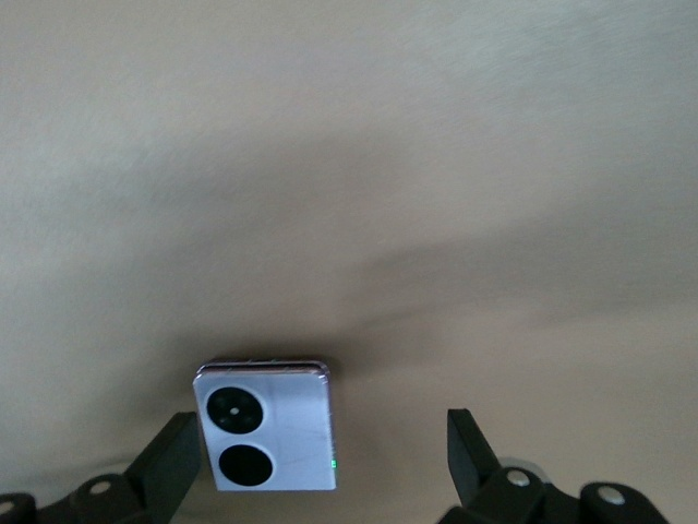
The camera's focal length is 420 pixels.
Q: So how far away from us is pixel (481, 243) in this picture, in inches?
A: ~8.0 inches
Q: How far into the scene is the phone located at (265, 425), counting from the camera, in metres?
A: ~0.228 metres
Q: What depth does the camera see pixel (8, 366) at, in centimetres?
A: ~24.1 centimetres
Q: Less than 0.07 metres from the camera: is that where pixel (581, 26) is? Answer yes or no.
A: No
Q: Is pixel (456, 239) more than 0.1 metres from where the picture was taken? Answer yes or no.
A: Yes
